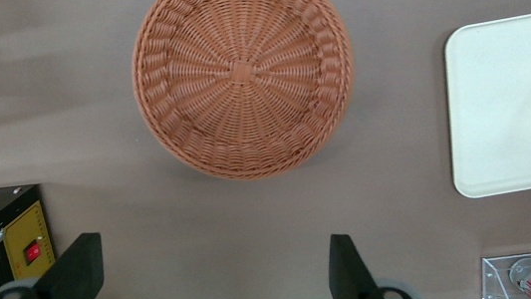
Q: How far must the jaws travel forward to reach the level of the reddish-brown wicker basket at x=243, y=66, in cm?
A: 40.4 cm
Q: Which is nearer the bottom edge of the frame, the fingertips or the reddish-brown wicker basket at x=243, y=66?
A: the fingertips
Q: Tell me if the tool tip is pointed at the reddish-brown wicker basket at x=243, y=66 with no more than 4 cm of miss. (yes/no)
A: no
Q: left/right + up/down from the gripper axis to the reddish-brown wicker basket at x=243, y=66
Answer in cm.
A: right by 0.8 cm, up by 5.7 cm
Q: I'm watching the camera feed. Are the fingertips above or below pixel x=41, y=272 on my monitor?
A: above
